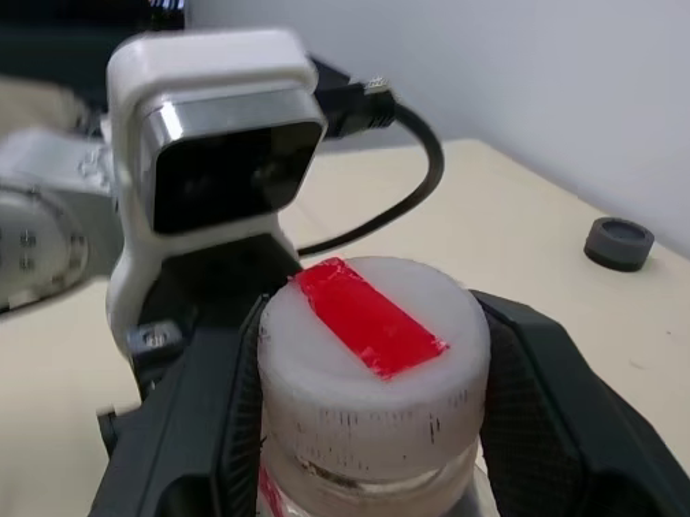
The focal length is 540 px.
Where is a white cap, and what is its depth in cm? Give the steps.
Pixel: (370, 367)
Edges: (260, 369), (486, 369)
Size in pixels = 486 - 260 = 226 px
True size ≈ 3.4 cm
Depth = focal length * true size / size in pixels = 540 * 3.4 / 226 = 8.1 cm
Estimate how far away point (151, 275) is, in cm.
15.7
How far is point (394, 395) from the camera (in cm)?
7.4
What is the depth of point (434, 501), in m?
0.09
